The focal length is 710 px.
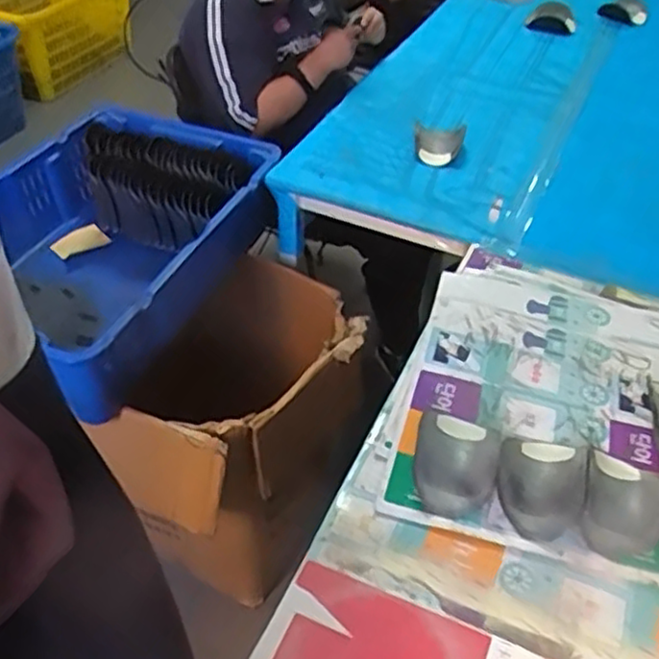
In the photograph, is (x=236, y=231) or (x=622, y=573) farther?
(x=236, y=231)

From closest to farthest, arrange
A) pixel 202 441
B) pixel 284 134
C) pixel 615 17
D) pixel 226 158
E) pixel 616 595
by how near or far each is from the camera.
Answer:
1. pixel 616 595
2. pixel 202 441
3. pixel 226 158
4. pixel 284 134
5. pixel 615 17

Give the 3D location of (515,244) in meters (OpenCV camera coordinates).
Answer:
(0.340, -0.156, 1.285)

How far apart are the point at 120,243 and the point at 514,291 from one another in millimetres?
816

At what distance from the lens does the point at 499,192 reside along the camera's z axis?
56.68 inches

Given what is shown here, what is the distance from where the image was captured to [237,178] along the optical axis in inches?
57.86

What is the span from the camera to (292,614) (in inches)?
28.64

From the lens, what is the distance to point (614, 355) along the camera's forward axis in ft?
3.427

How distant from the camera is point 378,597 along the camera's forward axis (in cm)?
75.2

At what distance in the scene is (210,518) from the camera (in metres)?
1.199

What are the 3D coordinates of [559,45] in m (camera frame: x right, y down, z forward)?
(0.766, -0.945, 2.340)

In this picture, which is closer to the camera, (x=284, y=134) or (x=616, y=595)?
(x=616, y=595)

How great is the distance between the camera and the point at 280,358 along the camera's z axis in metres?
1.460

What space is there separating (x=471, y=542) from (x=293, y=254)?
86.9cm

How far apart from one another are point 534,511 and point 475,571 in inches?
4.28

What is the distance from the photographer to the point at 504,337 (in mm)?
1077

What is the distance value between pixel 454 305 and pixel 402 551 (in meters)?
0.444

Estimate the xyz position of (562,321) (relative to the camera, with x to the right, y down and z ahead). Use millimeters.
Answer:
(369, -13, 1107)

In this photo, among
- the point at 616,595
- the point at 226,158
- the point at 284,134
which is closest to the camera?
the point at 616,595

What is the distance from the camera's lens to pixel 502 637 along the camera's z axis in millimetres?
725

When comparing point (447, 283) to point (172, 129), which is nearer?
point (447, 283)

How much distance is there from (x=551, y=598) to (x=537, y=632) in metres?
0.048

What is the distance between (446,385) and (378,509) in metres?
0.219
